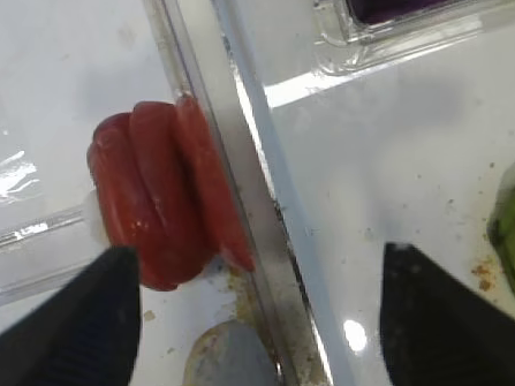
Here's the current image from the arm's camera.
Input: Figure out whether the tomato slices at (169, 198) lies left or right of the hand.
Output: Left!
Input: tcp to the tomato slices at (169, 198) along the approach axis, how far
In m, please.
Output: Around 0.108m forward.
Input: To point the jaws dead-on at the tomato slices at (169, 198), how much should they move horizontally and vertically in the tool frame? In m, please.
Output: It's 0.036m left and 0.032m down in the gripper's frame.
